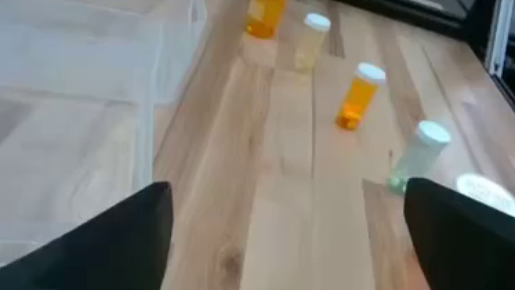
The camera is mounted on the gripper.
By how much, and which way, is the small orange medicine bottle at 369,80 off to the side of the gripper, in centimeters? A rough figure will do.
Around 10 centimeters to the right.
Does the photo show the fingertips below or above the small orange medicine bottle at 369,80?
The fingertips appear below the small orange medicine bottle at 369,80 in the photo.
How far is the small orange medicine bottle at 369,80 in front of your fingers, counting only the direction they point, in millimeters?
It's 297 millimeters.
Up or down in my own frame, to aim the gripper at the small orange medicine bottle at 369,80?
The gripper should go down.
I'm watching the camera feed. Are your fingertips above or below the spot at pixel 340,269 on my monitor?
The fingertips appear above the spot at pixel 340,269 in the image.
